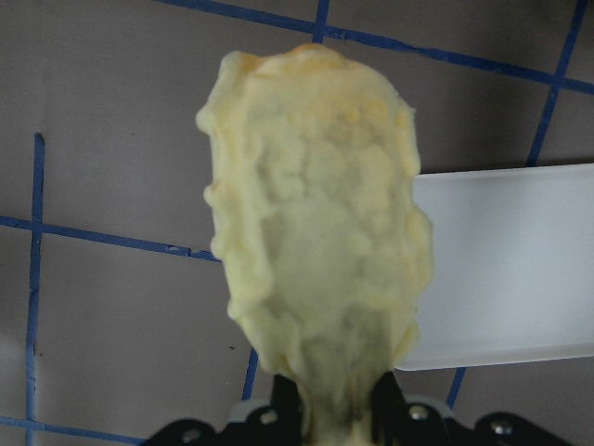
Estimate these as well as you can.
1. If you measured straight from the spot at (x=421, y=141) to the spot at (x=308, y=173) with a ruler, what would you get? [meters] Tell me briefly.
The Euclidean distance from the spot at (x=421, y=141) to the spot at (x=308, y=173) measures 0.339 meters.
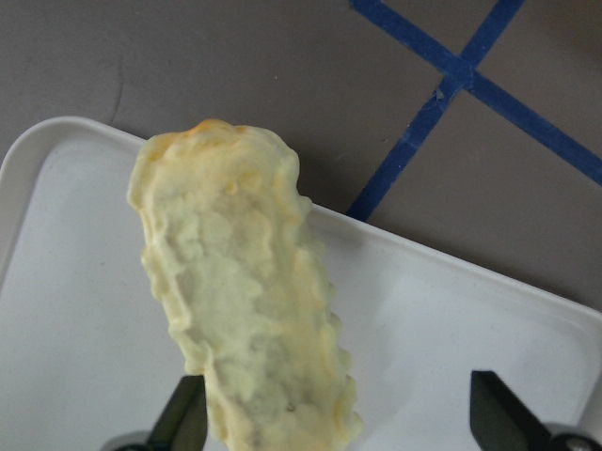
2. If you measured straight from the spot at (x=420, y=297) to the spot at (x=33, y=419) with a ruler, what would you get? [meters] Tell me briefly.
The Euclidean distance from the spot at (x=420, y=297) to the spot at (x=33, y=419) measures 0.199 meters.
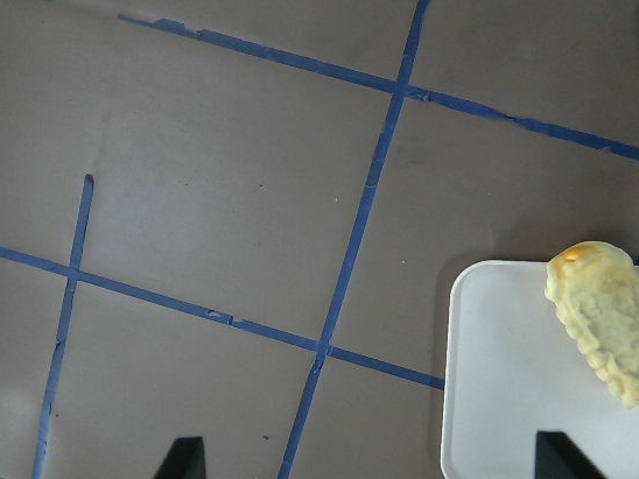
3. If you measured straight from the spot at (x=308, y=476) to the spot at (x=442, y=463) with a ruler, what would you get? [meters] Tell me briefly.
The Euclidean distance from the spot at (x=308, y=476) to the spot at (x=442, y=463) measures 0.127 meters.
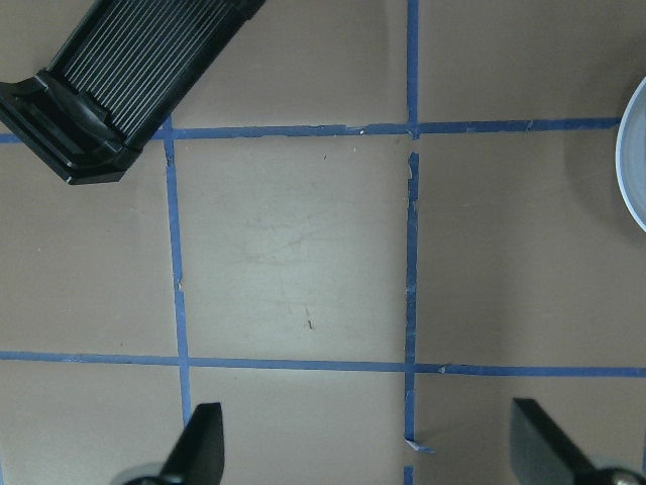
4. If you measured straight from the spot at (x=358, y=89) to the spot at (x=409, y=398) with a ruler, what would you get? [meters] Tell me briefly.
The Euclidean distance from the spot at (x=358, y=89) to the spot at (x=409, y=398) measures 0.313 meters.
